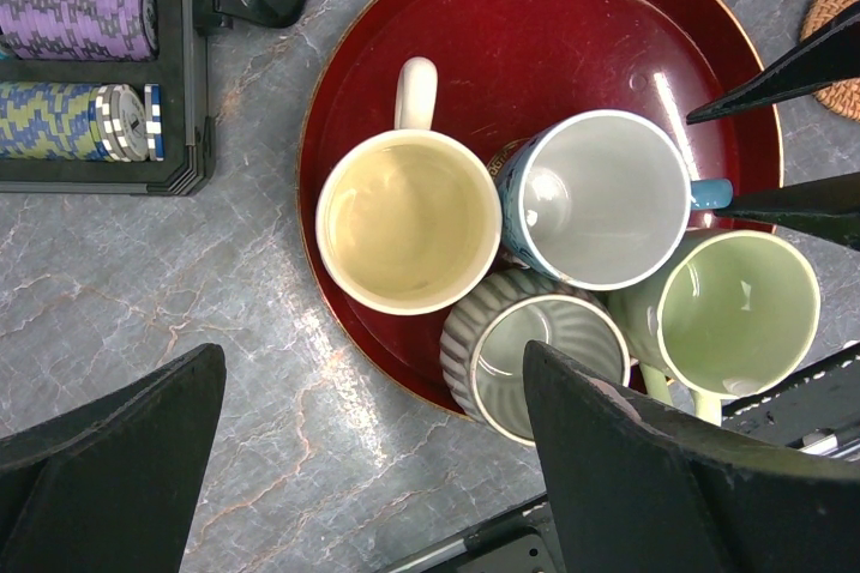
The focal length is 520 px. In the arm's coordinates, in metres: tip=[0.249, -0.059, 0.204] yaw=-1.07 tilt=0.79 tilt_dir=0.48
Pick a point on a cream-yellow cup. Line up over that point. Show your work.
Cream-yellow cup: pixel (409, 204)
Spot straight below the gripper: (368, 303)
Offset right in the image: about 0.027 m
Offset up in the image: about 0.053 m
Image right, in the arm's axes = (cos(yaw), sin(yaw)) = (cos(-1.07), sin(-1.07)) = (0.480, -0.877)
Image up, in the arm's axes = (-sin(yaw), cos(yaw)) = (0.877, 0.480)
Move = offset right * image right + offset up * image up = 0.027 * (0.480, -0.877) + 0.053 * (0.877, 0.480) = (0.059, 0.002) m
Target = tip + move = (0.249, -0.059) + (0.059, 0.002) = (0.308, -0.057) m
Distance to move = sqrt(0.059^2 + 0.002^2) = 0.059 m
Already lined up (within 0.02 m)? 0.059 >= 0.02, so no
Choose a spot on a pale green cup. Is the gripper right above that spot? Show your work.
Pale green cup: pixel (717, 320)
Spot straight below the gripper: (368, 303)
Offset right in the image: about 0.214 m
Offset up in the image: about -0.021 m
Image right, in the arm's axes = (cos(yaw), sin(yaw)) = (cos(-1.07), sin(-1.07)) = (0.480, -0.877)
Image up, in the arm's axes = (-sin(yaw), cos(yaw)) = (0.877, 0.480)
Move = offset right * image right + offset up * image up = 0.214 * (0.480, -0.877) + (-0.021) * (0.877, 0.480) = (0.084, -0.198) m
Target = tip + move = (0.249, -0.059) + (0.084, -0.198) = (0.333, -0.257) m
Distance to move = sqrt(0.084^2 + (-0.198)^2) = 0.215 m
Lined up (within 0.02 m)? 0.215 >= 0.02, so no
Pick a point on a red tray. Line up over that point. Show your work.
Red tray: pixel (540, 58)
Spot straight below the gripper: (368, 303)
Offset right in the image: about 0.111 m
Offset up in the image: about 0.145 m
Image right, in the arm's axes = (cos(yaw), sin(yaw)) = (cos(-1.07), sin(-1.07)) = (0.480, -0.877)
Image up, in the arm's axes = (-sin(yaw), cos(yaw)) = (0.877, 0.480)
Move = offset right * image right + offset up * image up = 0.111 * (0.480, -0.877) + 0.145 * (0.877, 0.480) = (0.180, -0.028) m
Target = tip + move = (0.249, -0.059) + (0.180, -0.028) = (0.429, -0.087) m
Distance to move = sqrt(0.180^2 + (-0.028)^2) = 0.182 m
Already lined up (within 0.02 m)? 0.182 >= 0.02, so no
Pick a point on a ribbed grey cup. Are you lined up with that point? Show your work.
Ribbed grey cup: pixel (569, 315)
Spot straight below the gripper: (368, 303)
Offset right in the image: about 0.109 m
Offset up in the image: about -0.011 m
Image right, in the arm's axes = (cos(yaw), sin(yaw)) = (cos(-1.07), sin(-1.07)) = (0.480, -0.877)
Image up, in the arm's axes = (-sin(yaw), cos(yaw)) = (0.877, 0.480)
Move = offset right * image right + offset up * image up = 0.109 * (0.480, -0.877) + (-0.011) * (0.877, 0.480) = (0.043, -0.101) m
Target = tip + move = (0.249, -0.059) + (0.043, -0.101) = (0.292, -0.160) m
Distance to move = sqrt(0.043^2 + (-0.101)^2) = 0.110 m
Lined up (within 0.02 m)? 0.110 >= 0.02, so no
